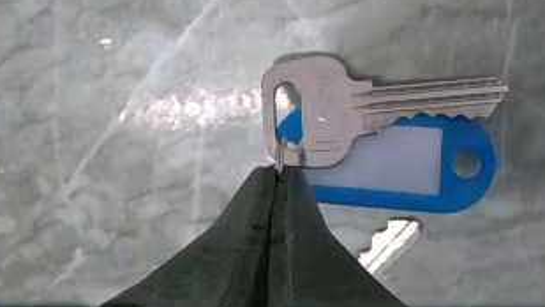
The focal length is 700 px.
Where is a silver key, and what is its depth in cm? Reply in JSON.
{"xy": [344, 110], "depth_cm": 15.6}
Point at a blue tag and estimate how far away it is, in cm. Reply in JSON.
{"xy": [364, 189], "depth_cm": 16.1}
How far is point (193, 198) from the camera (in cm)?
18.1
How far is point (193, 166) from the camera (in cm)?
17.7
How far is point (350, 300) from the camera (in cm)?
8.0
